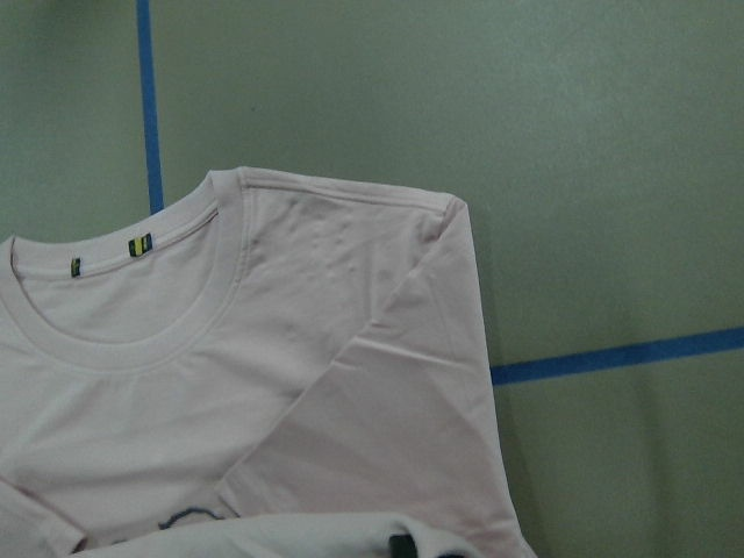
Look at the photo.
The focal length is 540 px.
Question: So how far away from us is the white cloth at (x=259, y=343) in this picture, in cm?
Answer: around 31.4 cm

